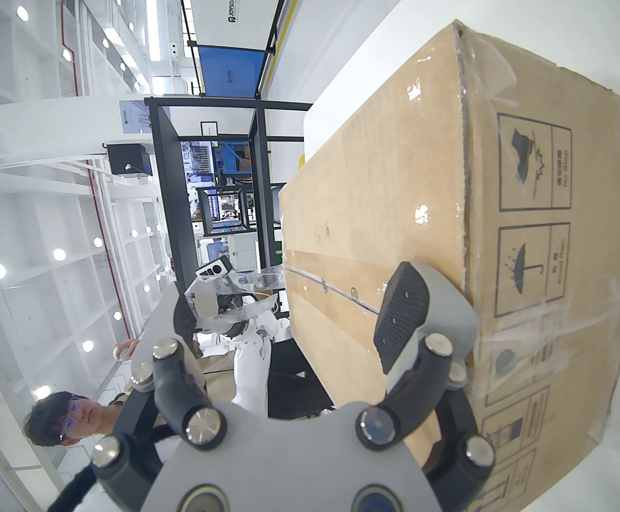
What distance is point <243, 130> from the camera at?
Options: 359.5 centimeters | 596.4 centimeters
359.5 centimeters
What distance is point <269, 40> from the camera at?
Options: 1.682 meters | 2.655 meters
2.655 meters
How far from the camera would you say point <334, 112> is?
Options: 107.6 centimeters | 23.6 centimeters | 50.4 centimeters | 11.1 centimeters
50.4 centimeters
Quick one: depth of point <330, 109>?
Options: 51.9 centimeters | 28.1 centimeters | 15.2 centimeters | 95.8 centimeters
51.9 centimeters
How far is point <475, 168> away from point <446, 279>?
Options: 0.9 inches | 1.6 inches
1.6 inches
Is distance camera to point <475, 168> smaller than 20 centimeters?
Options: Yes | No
Yes
